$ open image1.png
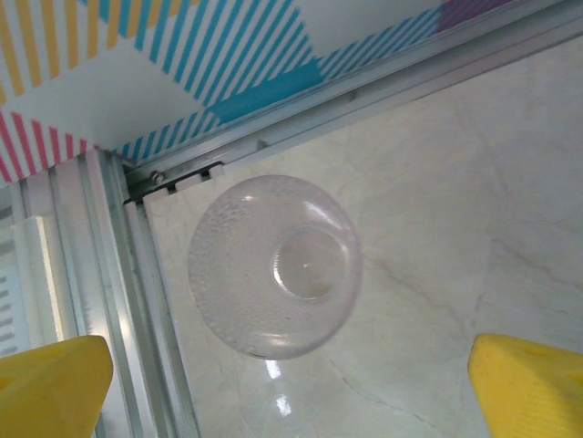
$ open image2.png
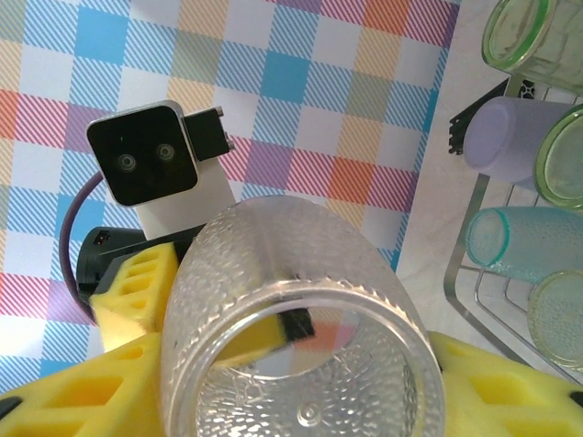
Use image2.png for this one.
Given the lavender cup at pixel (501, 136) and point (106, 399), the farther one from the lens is the lavender cup at pixel (501, 136).
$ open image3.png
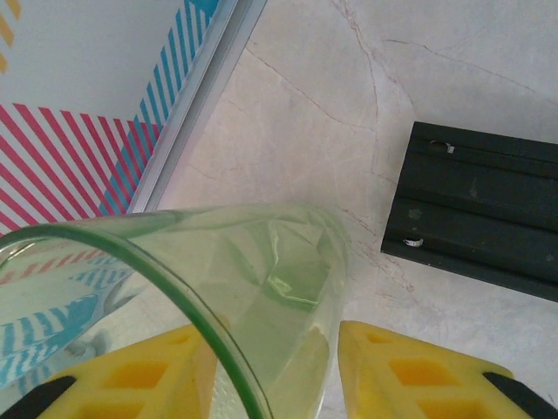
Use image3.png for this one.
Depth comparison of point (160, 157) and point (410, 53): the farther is point (160, 157).
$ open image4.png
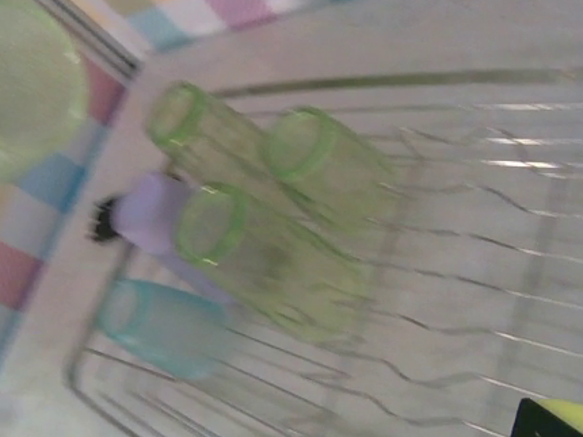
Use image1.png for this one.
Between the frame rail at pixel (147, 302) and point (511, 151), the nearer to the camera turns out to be point (511, 151).
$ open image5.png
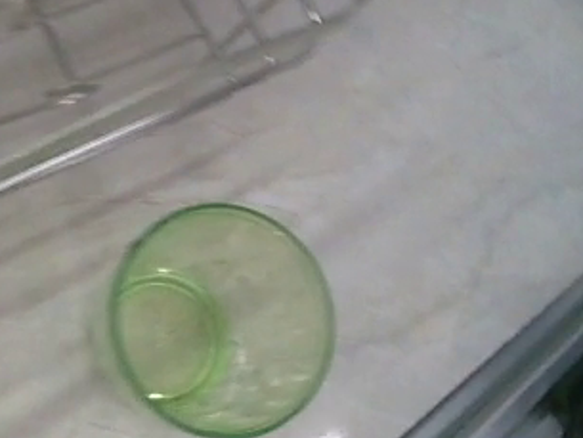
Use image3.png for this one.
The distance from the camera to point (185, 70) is 24.9 centimetres.
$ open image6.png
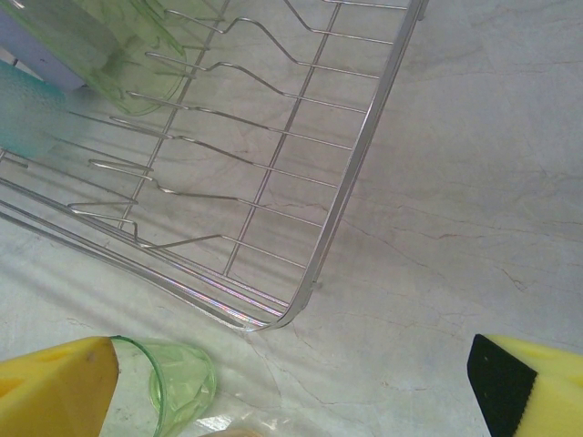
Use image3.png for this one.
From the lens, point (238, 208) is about 19.9 centimetres away.
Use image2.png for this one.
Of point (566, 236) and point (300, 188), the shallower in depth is point (566, 236).
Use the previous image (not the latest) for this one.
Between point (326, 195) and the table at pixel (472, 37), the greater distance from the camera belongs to the table at pixel (472, 37).
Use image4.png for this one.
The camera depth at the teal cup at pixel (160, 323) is 43.8 centimetres.
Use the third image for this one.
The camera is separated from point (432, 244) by 15.1 centimetres.
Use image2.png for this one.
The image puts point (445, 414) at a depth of 6.8 centimetres.
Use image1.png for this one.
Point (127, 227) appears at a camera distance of 26.3 centimetres.
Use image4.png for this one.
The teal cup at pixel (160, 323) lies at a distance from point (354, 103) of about 30.2 centimetres.
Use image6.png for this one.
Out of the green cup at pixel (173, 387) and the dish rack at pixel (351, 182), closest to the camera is the green cup.
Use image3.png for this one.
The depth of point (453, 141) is 14.1 centimetres.
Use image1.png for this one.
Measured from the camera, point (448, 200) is 20.1 centimetres away.
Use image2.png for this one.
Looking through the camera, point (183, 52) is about 67.8 centimetres away.
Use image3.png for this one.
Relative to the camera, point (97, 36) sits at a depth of 18.1 centimetres.
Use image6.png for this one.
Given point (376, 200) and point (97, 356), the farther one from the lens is point (376, 200).
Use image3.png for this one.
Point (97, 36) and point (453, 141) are 18.5 centimetres apart.
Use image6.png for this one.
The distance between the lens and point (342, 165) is 28.1 centimetres.
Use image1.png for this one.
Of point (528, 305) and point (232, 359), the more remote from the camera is point (232, 359).
